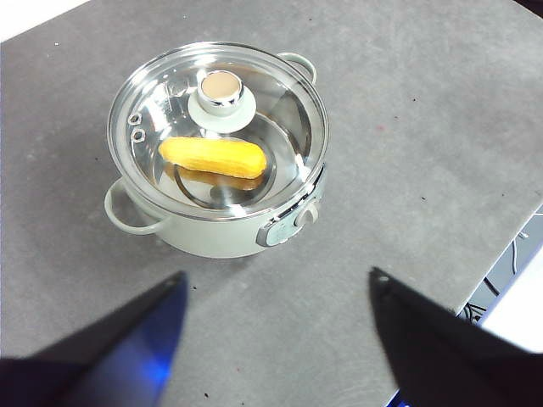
From the fingertips, the distance to the pot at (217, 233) comes to 27 cm.
From the fingertips, the distance to the corn comes to 34 cm.
